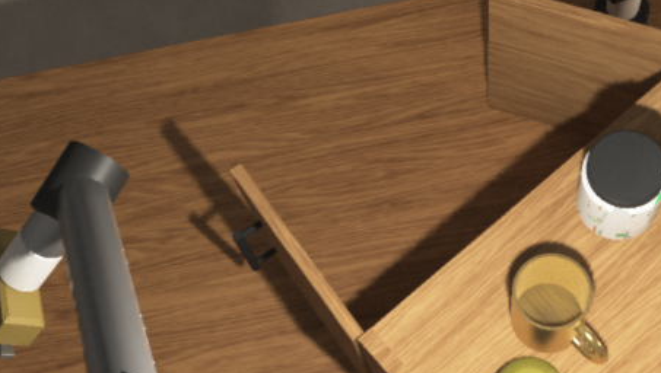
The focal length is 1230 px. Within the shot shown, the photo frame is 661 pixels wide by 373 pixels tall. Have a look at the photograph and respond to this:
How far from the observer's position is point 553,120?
60.56 inches

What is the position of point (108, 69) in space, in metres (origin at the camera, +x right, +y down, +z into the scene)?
(-0.298, -0.158, 1.664)

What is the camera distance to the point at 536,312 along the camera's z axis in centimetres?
117.1

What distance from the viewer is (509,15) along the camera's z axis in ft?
4.352

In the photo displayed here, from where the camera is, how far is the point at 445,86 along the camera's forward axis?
1597 millimetres

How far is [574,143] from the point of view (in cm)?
154.9

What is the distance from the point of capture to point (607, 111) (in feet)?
4.781

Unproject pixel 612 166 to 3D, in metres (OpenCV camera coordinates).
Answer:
(0.256, -0.018, 1.110)

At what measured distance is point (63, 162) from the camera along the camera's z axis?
3.331 ft

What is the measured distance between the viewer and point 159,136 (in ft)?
5.316

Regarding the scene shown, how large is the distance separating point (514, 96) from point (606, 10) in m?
0.179

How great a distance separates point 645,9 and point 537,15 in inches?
12.66

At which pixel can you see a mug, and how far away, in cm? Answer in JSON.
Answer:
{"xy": [553, 303], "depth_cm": 117.2}
